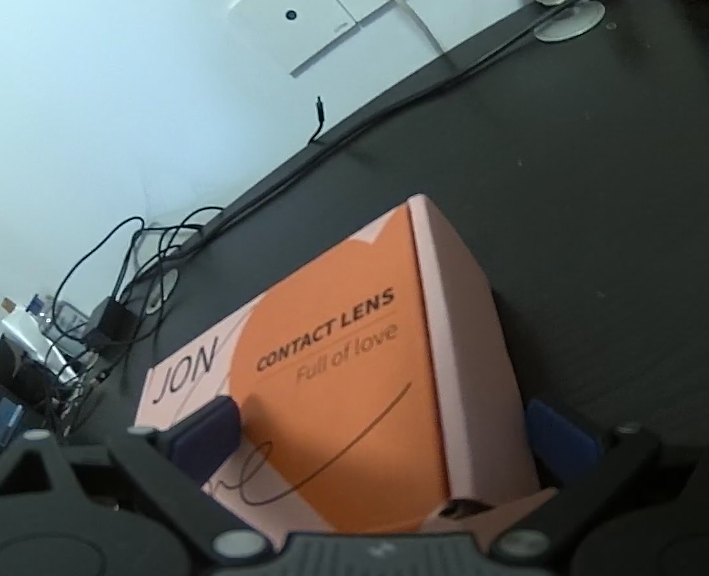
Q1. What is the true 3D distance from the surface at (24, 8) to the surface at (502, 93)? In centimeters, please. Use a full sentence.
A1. The vector from the surface at (24, 8) to the surface at (502, 93) has a length of 50.8 cm.

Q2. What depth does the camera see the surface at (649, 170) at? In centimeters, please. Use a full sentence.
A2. In camera coordinates, the surface at (649, 170) has a depth of 17.4 cm.

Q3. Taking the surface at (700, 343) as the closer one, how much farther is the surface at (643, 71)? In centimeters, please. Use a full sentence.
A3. Relative to the camera, the surface at (643, 71) is deeper than the surface at (700, 343) by 8.5 cm.

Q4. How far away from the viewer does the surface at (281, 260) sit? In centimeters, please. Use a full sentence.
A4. The surface at (281, 260) appears at a camera distance of 35.2 cm.

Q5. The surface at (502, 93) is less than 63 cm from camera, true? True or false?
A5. true

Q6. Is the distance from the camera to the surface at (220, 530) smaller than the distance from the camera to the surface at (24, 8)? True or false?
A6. true

